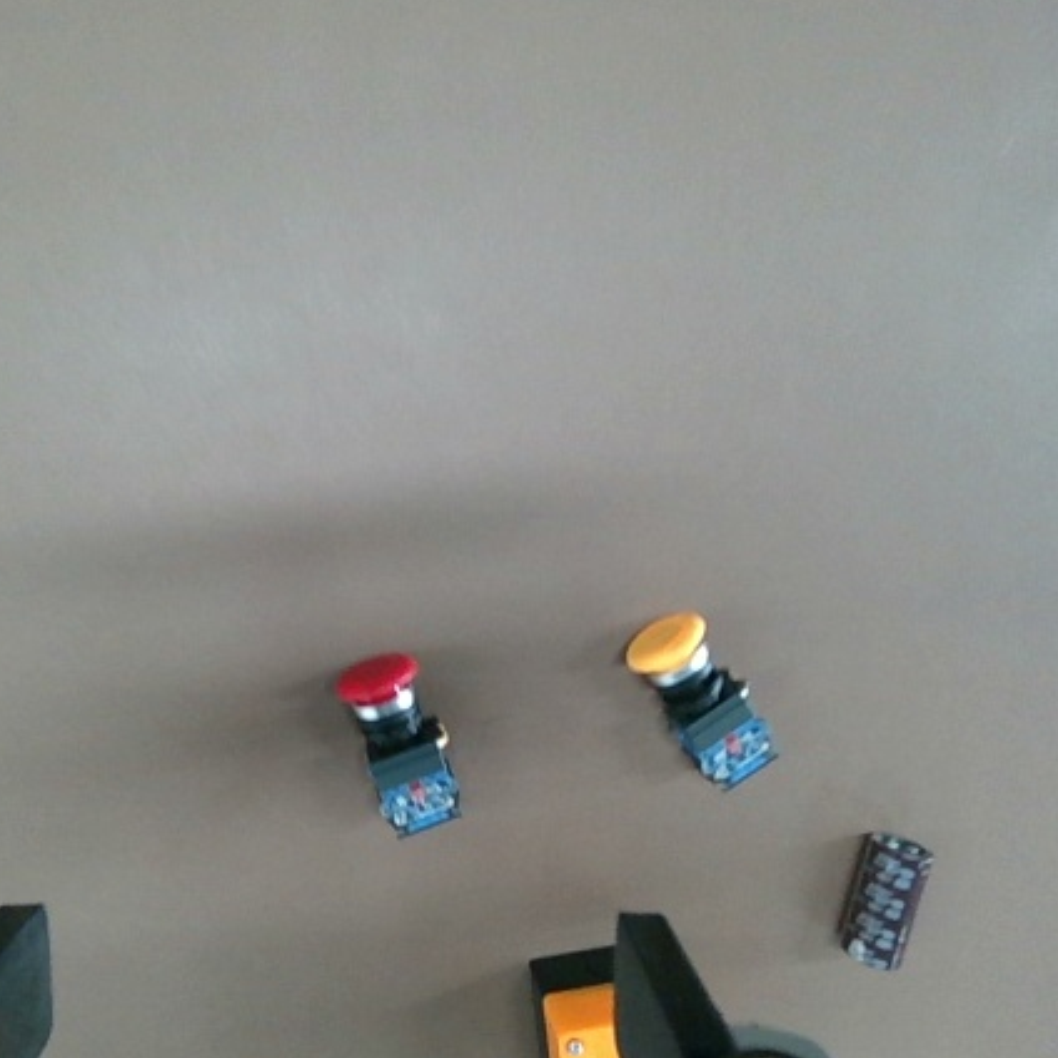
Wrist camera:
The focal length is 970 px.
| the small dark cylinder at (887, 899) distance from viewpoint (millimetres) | 475 |
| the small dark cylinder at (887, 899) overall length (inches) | 2.6 |
